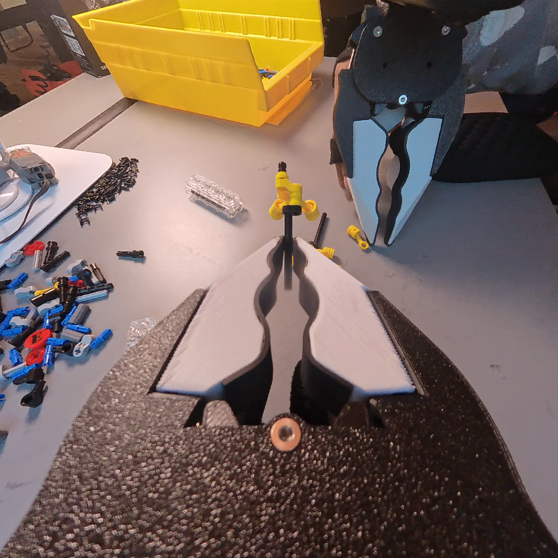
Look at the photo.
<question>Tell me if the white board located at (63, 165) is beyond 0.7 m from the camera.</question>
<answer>no</answer>
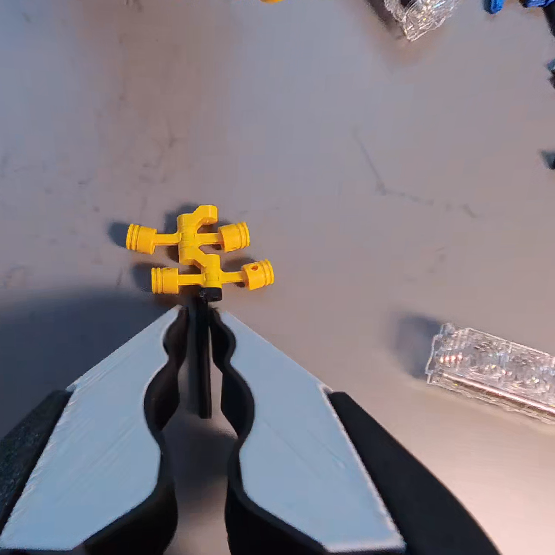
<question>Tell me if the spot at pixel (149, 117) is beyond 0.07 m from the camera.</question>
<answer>yes</answer>
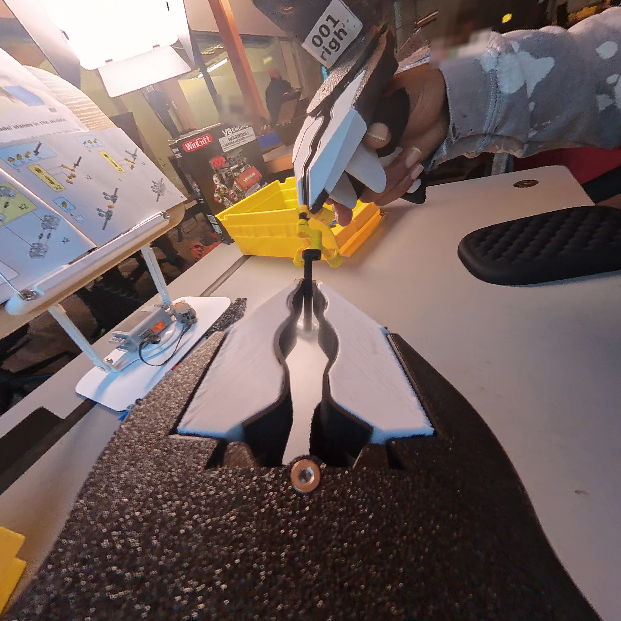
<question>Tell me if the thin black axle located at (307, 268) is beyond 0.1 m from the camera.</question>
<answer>yes</answer>
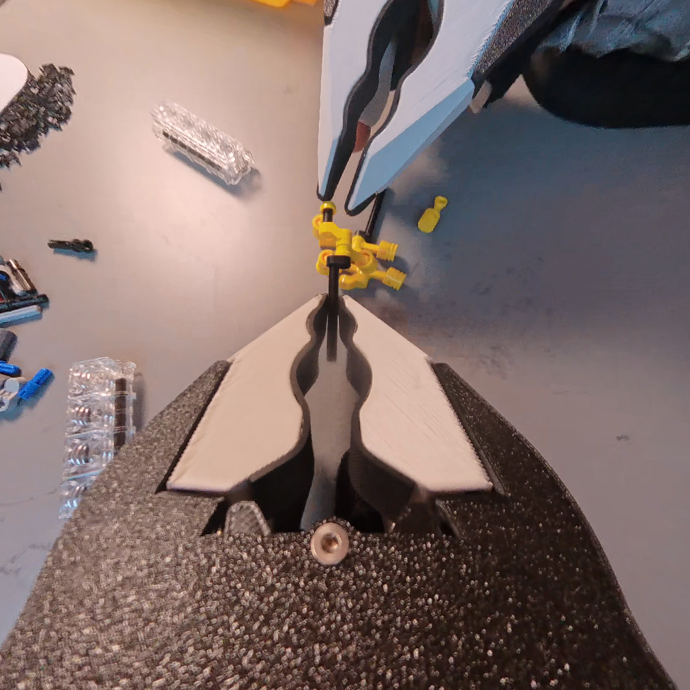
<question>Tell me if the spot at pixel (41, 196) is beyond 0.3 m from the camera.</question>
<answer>no</answer>
